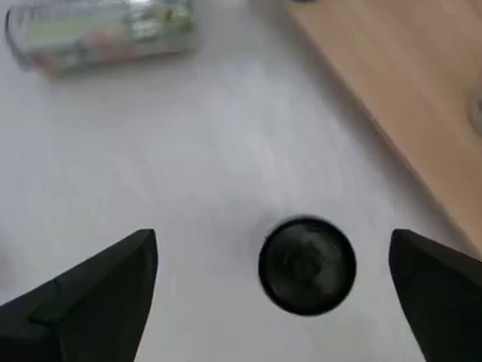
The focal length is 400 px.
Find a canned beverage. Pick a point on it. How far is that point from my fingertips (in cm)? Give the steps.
Where the fingertips would meet: at (279, 249), depth ≈ 10.9 cm
Canned beverage: at (133, 23), depth ≈ 34.0 cm
Ahead = object depth - fingertip depth = 34.0 - 10.9 = 23.1 cm
Right of the fingertips ≈ -10.3 cm
Down from the fingertips ≈ -15.4 cm
Distance = sqrt(ahead^2 + right^2 + down^2) = sqrt(23.1^2 + (-10.3)^2 + (-15.4)^2) = 29.6 cm
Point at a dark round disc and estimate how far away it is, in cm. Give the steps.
Location: (307, 254)
Edge pixels: (259, 265), (355, 265)
Size in pixels = 355 - 259 = 96 px
Real size ≈ 5.3 cm
Distance from the camera = focal length * real size / size in pixels = 400 * 5.3 / 96 = 22.1 cm
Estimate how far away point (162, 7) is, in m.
0.340
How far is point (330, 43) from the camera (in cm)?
34.1
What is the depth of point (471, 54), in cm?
34.1
